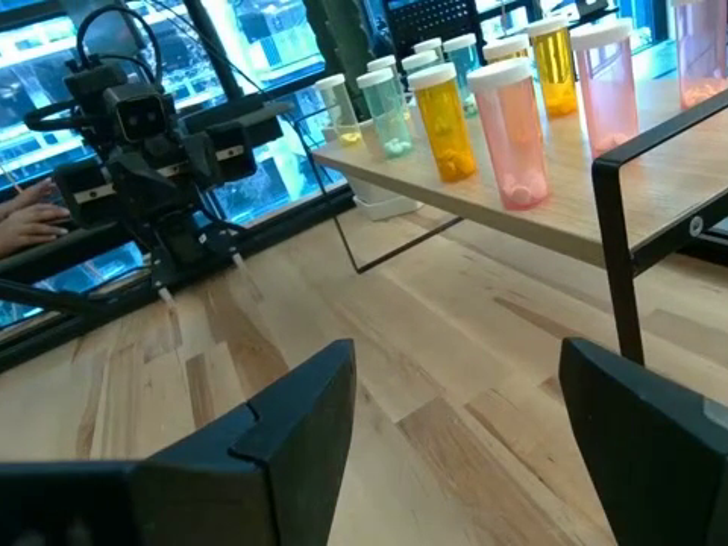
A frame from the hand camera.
(1) Sweeping your eyes across this photo in one direction, from which side, left or right, should you start so that the yellow medicine bottle located at column 434, row 81 is seen before the white cap located at column 593, row 37?
Solution: left
(2) Along the camera's left-right direction, which way would the yellow medicine bottle located at column 434, row 81 have to move to get closer to the white cap located at column 593, row 37: right or left?
Solution: right
